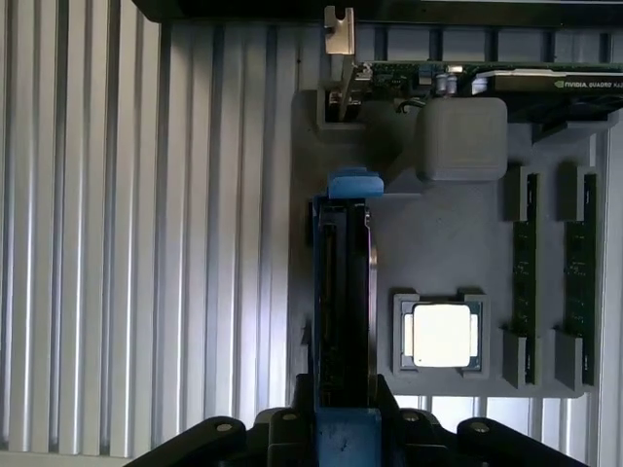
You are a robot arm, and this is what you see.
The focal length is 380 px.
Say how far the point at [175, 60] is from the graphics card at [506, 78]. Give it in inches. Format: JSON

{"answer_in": 8.9}

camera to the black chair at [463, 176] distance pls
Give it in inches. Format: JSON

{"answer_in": null}

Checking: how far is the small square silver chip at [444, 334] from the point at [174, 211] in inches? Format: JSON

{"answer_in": 8.3}

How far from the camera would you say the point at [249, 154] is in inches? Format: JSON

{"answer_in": 11.0}

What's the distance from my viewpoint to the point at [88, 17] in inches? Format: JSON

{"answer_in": 11.3}

